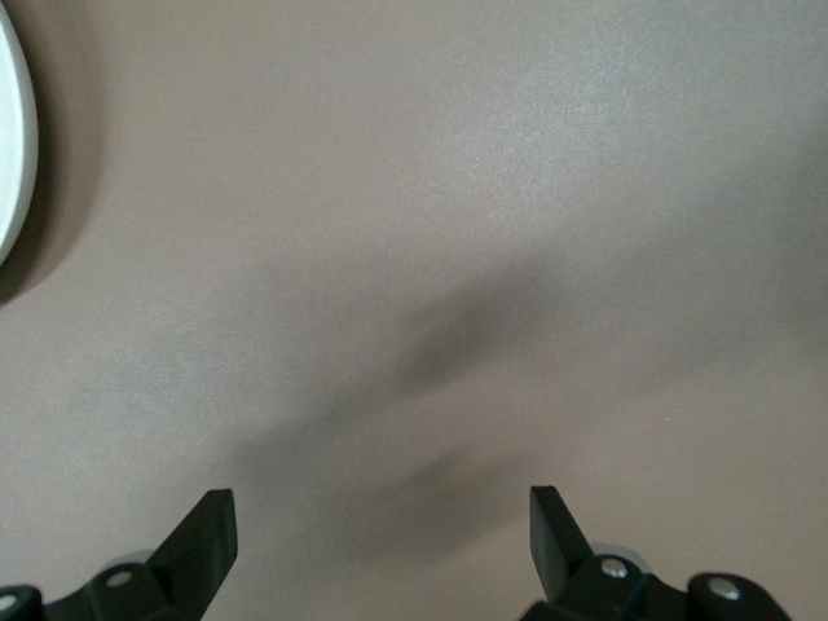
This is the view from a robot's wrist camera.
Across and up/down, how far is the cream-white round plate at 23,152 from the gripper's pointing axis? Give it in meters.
0.142 to the left and 0.118 up
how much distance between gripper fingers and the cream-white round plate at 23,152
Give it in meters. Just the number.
0.190
